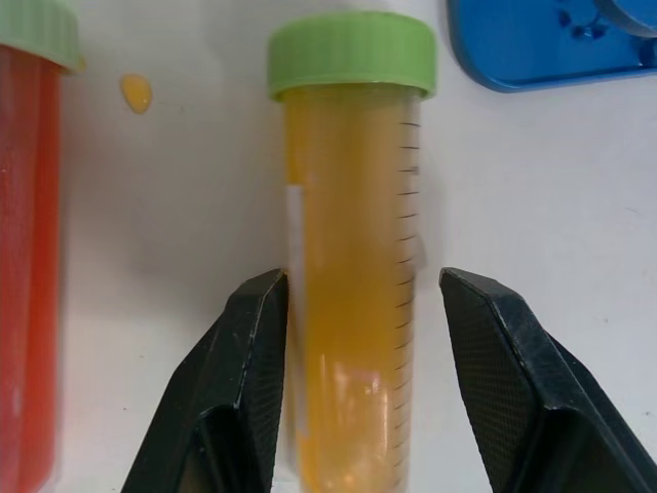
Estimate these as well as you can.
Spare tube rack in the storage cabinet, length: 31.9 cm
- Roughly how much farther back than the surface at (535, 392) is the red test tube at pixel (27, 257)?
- about 3.0 cm
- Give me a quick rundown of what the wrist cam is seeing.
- A green-capped clear tube of yellow-orange liquid with graduation marks lies on a white surface between two black gripper fingers. A red tube with a pale green cap is cut off at the left edge, with a small orange-yellow drop or spot near it. Part of a blue plastic item shows in the top right corner.
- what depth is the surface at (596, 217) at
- about 11.8 cm
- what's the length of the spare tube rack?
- The spare tube rack is 31.9 cm long.
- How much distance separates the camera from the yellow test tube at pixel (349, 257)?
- about 8.8 cm
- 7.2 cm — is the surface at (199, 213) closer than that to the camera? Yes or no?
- no
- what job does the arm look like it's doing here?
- Probably picking up a capped tube
